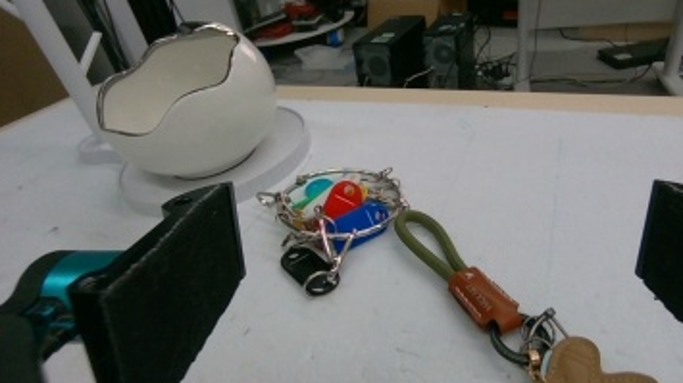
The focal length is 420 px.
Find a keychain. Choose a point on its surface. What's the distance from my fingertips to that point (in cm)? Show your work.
Where the fingertips would meet: at (427, 204), depth ≈ 11.2 cm
Keychain: at (339, 204), depth ≈ 27.1 cm
Forward = object depth − fingertip depth = 27.1 − 11.2 = 15.9 cm
Right of the fingertips ≈ -4.4 cm
Down from the fingertips ≈ 1.0 cm
Total distance = √(forward² + right² + down²) = √(15.9² + (-4.4)² + 1.0²) = 16.5 cm
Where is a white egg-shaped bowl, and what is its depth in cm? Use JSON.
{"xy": [185, 108], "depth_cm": 28.0}
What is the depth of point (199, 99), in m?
0.283
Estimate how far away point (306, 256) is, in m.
0.262
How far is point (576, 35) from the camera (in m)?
2.303
